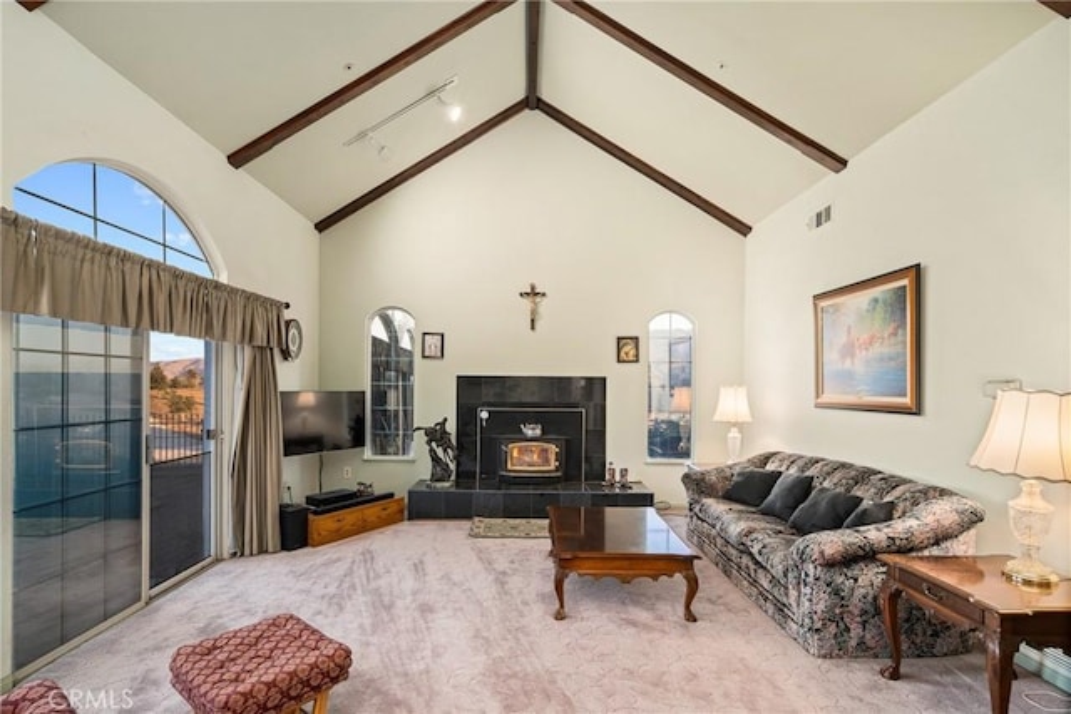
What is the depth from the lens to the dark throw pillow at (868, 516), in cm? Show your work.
Opposite edges: (844, 522), (893, 514)
True size across the line of sight: about 30.5 cm
Size in the image = sqrt((893 - 844)^2 + (522 - 514)^2) = 50 px
Focal length: about 520 px
Depth = focal length * true size / size in the image = 520 * 30.5 / 50 = 317.2 cm
